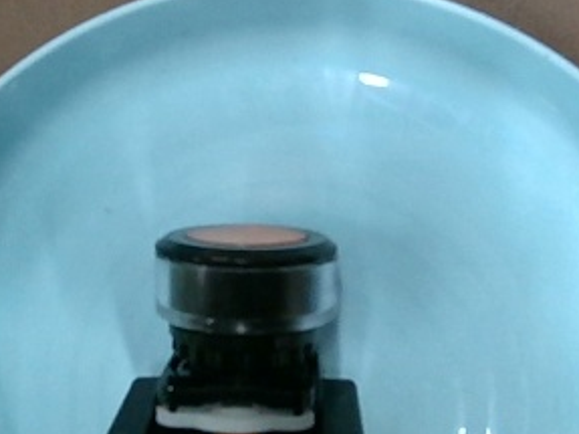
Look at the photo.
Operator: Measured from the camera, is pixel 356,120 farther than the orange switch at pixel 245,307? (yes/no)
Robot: yes
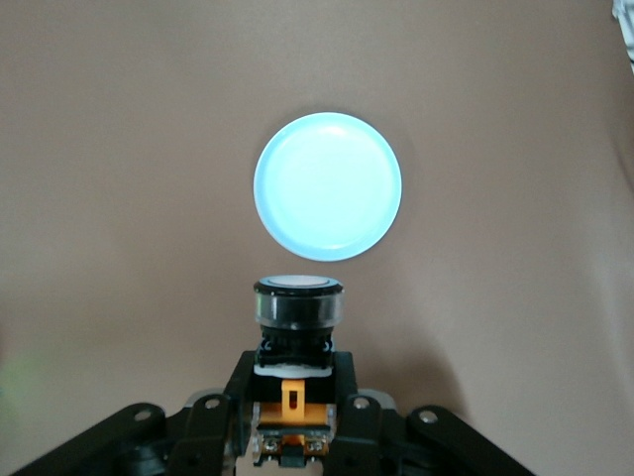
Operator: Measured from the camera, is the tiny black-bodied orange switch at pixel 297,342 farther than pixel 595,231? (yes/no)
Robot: no
